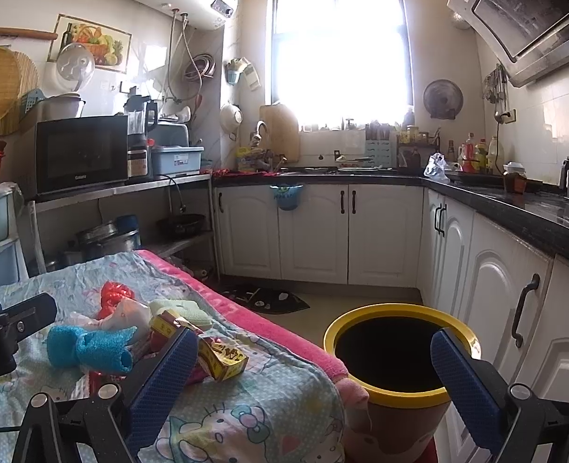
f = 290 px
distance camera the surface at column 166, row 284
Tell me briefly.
That's 1.9 ft.
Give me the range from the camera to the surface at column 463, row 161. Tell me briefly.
About 4.6 ft.
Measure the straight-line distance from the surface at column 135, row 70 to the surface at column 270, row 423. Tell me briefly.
Around 6.4 ft, point to point.
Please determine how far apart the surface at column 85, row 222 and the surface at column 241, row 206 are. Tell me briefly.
Just about 3.1 ft.
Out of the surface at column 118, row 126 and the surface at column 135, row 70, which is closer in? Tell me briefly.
I'd say the surface at column 118, row 126.
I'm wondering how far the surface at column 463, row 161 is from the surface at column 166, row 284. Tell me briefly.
Somewhere around 5.3 ft.
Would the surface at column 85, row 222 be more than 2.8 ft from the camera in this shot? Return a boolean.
true
